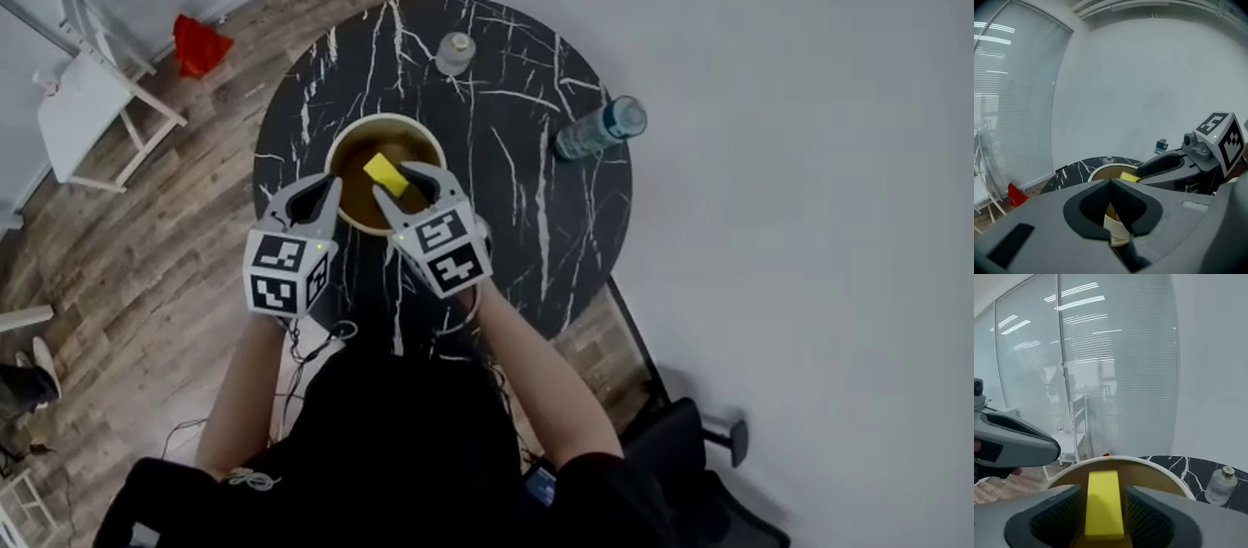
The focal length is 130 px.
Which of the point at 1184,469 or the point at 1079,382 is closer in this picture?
the point at 1184,469

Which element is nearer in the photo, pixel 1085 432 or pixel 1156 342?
pixel 1156 342

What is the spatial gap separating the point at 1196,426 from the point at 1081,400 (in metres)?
1.106

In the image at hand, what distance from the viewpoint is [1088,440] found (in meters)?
1.467

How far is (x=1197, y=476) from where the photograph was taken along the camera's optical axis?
34.5 centimetres

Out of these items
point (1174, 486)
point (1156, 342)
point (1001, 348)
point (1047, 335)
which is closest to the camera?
point (1174, 486)

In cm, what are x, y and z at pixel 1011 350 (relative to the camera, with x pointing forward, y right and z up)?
(134.5, -123.7, 78.7)

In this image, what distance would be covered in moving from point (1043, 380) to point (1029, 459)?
1.494 m

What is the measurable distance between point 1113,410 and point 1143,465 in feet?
3.714

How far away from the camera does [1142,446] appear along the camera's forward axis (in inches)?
53.10

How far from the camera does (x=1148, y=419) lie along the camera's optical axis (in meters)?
1.255

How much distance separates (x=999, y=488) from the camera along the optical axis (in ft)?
3.589

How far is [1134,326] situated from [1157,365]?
397 mm

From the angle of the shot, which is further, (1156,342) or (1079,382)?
(1079,382)

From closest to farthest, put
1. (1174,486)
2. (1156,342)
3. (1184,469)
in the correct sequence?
(1174,486)
(1184,469)
(1156,342)

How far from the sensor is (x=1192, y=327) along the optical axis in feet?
2.924

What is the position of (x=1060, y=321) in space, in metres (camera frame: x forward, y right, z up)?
(1.155, -0.504, 0.924)

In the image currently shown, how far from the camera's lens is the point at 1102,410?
1.335 metres

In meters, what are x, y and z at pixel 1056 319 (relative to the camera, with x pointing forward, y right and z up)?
(1.155, -0.545, 0.953)

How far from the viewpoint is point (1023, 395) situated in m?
1.491

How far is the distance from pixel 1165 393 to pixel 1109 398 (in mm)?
525

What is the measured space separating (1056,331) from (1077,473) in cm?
146.0

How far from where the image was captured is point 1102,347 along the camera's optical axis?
116.2 centimetres
